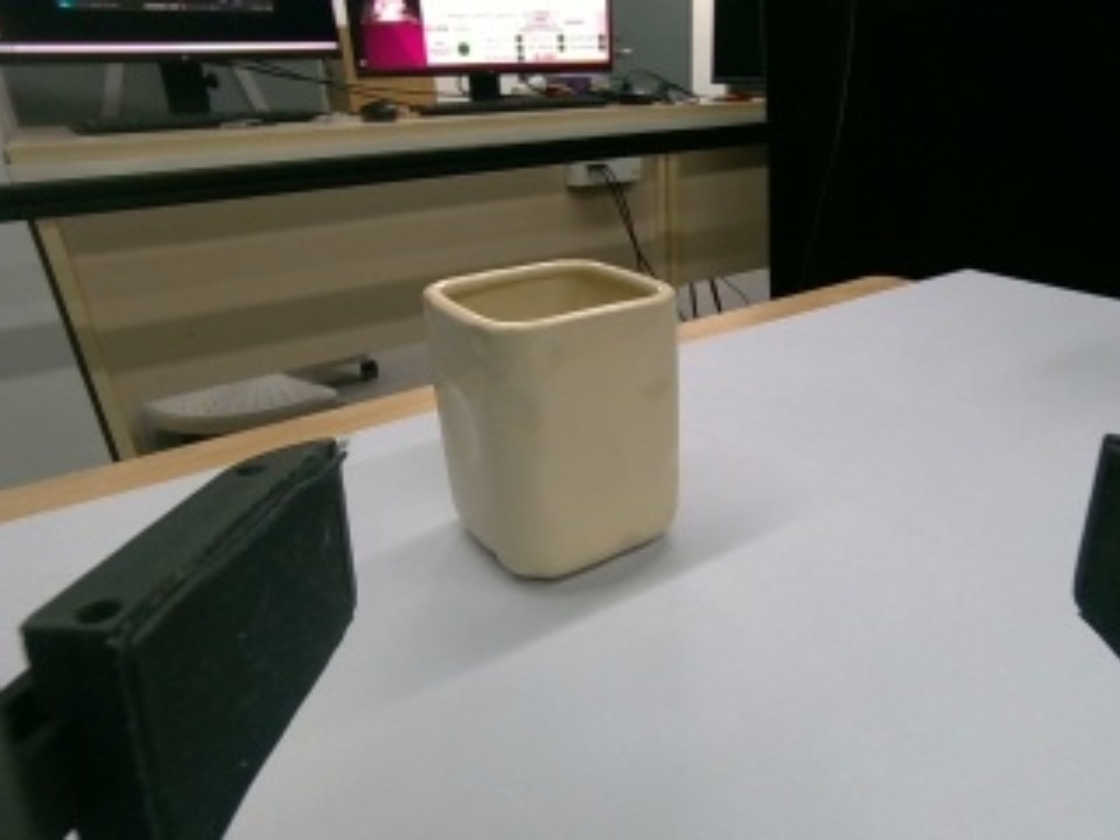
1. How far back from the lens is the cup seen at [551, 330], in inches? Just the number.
10.0
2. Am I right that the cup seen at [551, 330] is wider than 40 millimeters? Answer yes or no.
Yes.
